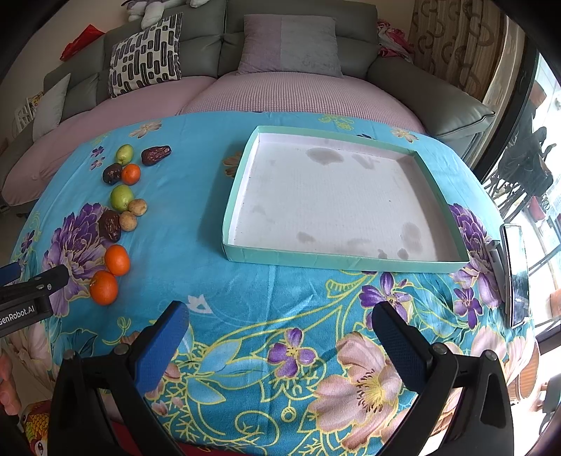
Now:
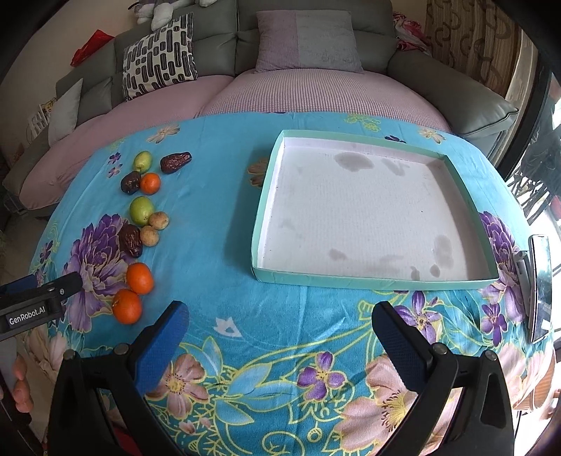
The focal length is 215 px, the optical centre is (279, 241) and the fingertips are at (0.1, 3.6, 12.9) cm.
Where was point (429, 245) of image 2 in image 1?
[397, 231]
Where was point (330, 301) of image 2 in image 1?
[299, 279]
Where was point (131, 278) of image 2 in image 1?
[109, 259]
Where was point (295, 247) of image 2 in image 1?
[265, 230]
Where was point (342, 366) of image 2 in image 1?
[312, 342]
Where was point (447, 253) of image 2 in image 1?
[415, 240]
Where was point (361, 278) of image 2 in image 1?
[327, 255]
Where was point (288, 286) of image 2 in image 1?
[257, 265]
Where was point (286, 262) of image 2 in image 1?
[257, 243]
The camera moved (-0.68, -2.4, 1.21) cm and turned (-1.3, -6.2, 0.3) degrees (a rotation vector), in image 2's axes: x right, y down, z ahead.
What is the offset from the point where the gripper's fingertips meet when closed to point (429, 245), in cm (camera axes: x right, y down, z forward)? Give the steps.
Match in image 1: (397, 231)
Lens distortion: too large to triangulate
Depth by eye ≈ 21.6 cm
Right of the camera ≈ 18.3 cm
Down from the camera ≈ 0.5 cm
From the fingertips = (right, down, depth) - fingertips = (18.3, 0.5, 21.6) - (0.1, 3.6, 12.9) = (18.2, -3.1, 8.7) cm
Would closing now pinch that exact spot? no
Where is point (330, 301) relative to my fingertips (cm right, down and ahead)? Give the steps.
Match in image 1: (299, 279)
Lens distortion: small
Without the rotation = (299, 279) rotated by (1.3, 6.2, -0.3) degrees = (323, 274)
Parallax in y = 274 - 301 = -27 px
Pixels from centre = 274 - 241 = 33 px
Depth = (focal length × move down - pixels from centre × move ahead) / parallax = (215 × (-2.4) - 33 × 1.21) / (-27) = (-516 - 39.93) / (-27) = -555.93 / (-27) = 20.6 cm
Right of the camera ≈ 5.2 cm
Down from the camera ≈ 6.0 cm
From the fingertips = (right, down, depth) - fingertips = (5.2, 6.0, 20.6) - (0.1, 3.6, 12.9) = (5.1, 2.4, 7.7) cm
Would closing now pinch that exact spot? no
